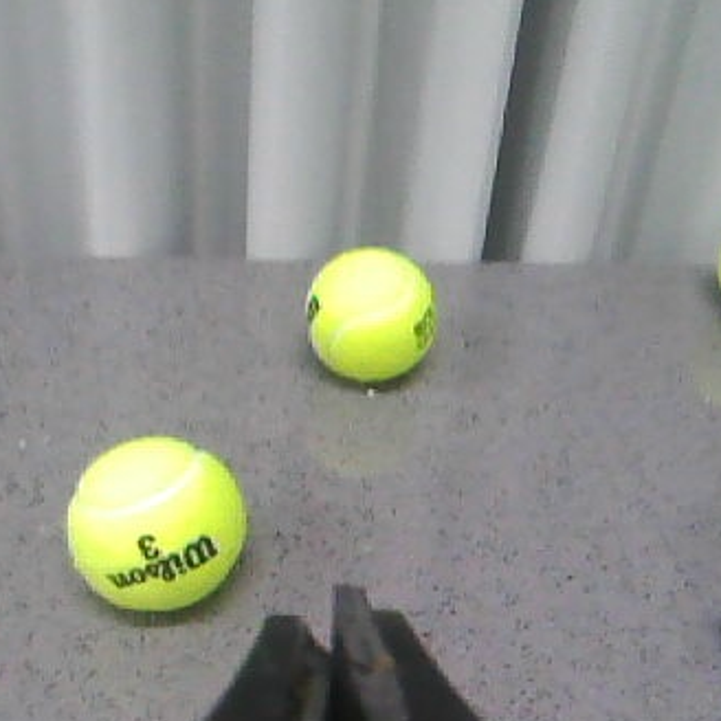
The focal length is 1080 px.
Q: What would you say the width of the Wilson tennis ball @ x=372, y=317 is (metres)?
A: 0.063 metres
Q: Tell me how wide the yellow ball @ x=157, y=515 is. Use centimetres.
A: 6.7 centimetres
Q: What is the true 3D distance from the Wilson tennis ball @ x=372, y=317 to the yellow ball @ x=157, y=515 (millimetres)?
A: 179 millimetres
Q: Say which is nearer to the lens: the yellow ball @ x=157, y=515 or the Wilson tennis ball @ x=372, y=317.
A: the yellow ball
